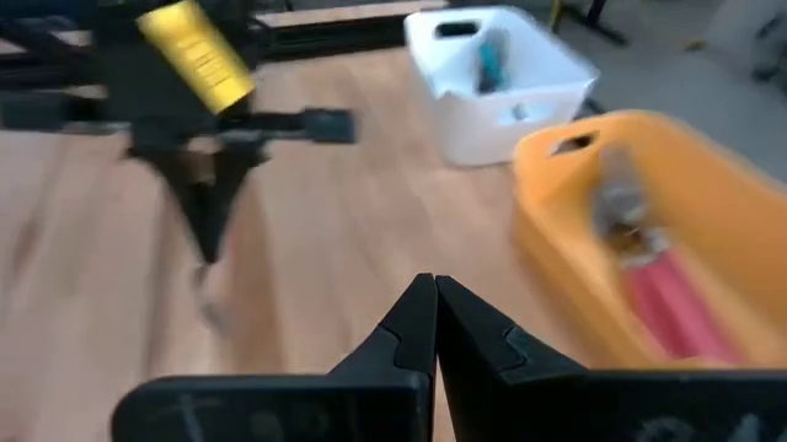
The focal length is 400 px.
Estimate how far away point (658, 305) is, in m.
0.26
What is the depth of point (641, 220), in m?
0.31
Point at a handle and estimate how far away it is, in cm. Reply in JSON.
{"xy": [670, 308], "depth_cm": 25.7}
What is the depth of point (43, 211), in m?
0.33
